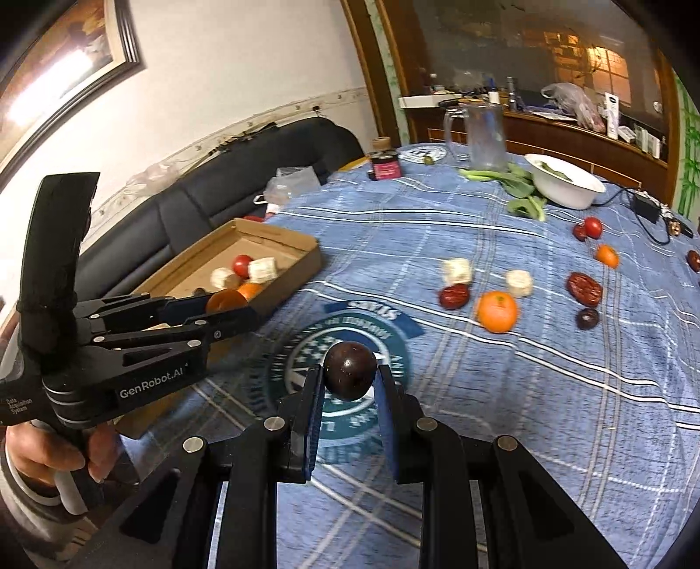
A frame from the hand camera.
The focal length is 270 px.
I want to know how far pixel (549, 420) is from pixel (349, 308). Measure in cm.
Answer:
20.0
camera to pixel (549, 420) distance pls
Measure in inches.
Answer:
5.2
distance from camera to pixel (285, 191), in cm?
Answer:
78.5
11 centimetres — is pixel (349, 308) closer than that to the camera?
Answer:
No.
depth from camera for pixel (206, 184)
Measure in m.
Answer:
0.963
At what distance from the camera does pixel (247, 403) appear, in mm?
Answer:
204
